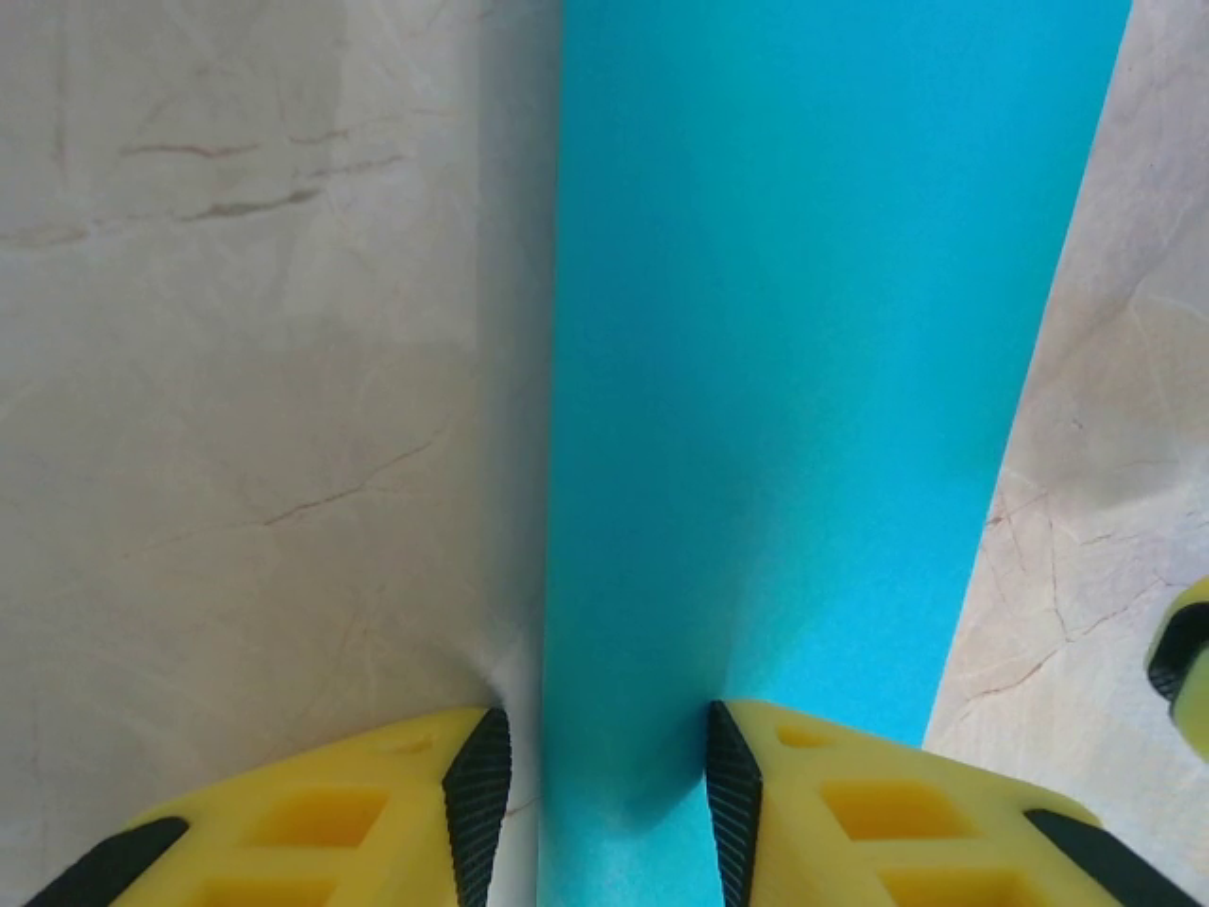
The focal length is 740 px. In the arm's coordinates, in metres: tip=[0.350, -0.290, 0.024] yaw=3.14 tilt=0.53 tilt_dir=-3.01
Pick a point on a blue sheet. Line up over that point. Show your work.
Blue sheet: pixel (817, 197)
Where the gripper would land: (586, 720)
Offset right in the image ~ 0.030 m
Offset up in the image ~ 0.063 m
Image right, in the arm's axes = (cos(yaw), sin(yaw)) = (cos(3.14), sin(3.14)) = (-1.000, 0.002)
Image up, in the arm's axes = (-sin(yaw), cos(yaw)) = (-0.002, -1.000)
Move = offset right * image right + offset up * image up = 0.030 * (-1.000, 0.002) + 0.063 * (-0.002, -1.000) = (-0.030, -0.063) m
Target = tip + move = (0.350, -0.290) + (-0.030, -0.063) = (0.320, -0.353) m
Length of the move = sqrt((-0.030)**2 + (-0.063)**2) = 0.070 m
Lined up to begin with (within 0.02 m)? 0.070 >= 0.02, so no
